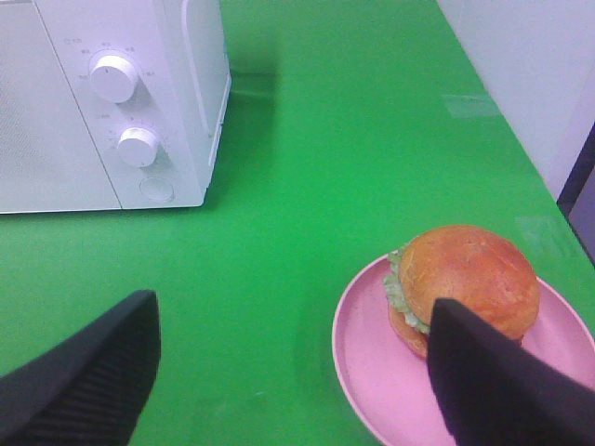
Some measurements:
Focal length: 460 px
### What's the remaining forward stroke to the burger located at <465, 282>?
18.3 cm

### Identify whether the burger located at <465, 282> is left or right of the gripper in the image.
right

